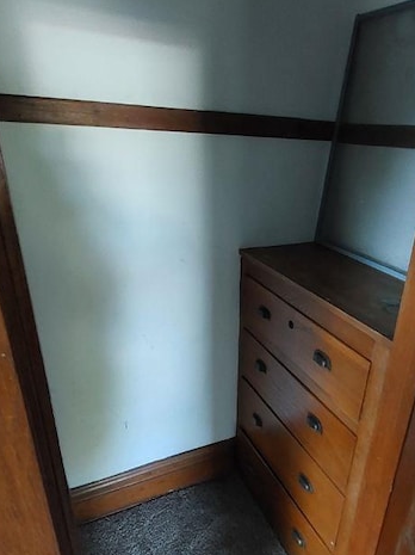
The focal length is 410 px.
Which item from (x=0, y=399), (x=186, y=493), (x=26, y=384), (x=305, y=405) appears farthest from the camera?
(x=186, y=493)

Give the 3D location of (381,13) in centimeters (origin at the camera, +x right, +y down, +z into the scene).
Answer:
(59, -86, 139)

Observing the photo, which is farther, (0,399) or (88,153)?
(88,153)

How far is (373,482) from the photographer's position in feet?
2.99

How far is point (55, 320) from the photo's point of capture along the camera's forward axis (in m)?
1.42

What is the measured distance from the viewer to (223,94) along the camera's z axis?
4.66ft

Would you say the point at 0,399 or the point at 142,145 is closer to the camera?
the point at 0,399

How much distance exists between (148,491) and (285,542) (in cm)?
62

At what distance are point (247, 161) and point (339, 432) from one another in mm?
972

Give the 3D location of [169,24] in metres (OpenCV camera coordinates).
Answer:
(-0.10, -0.73, 1.30)

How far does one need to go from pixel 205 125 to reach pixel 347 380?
3.04 ft

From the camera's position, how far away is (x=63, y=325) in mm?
1430

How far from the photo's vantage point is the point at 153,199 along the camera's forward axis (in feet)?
4.65

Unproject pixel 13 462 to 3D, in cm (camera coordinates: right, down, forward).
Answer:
(-22, 21, 48)

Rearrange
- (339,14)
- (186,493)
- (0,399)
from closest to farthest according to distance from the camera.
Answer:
(0,399)
(339,14)
(186,493)

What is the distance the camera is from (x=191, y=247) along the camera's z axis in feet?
4.98

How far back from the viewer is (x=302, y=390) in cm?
124

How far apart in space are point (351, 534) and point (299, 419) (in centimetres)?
36

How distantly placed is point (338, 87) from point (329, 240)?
559mm

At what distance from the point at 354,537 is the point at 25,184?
53.2 inches

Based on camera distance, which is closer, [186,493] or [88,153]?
[88,153]

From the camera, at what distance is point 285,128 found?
1512 millimetres

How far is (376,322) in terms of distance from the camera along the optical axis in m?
0.97
